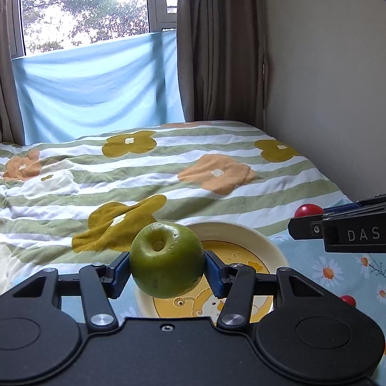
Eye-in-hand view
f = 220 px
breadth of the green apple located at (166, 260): 4.6 cm.
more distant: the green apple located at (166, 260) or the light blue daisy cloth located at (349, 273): The light blue daisy cloth.
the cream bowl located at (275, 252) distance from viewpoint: 27.4 cm.
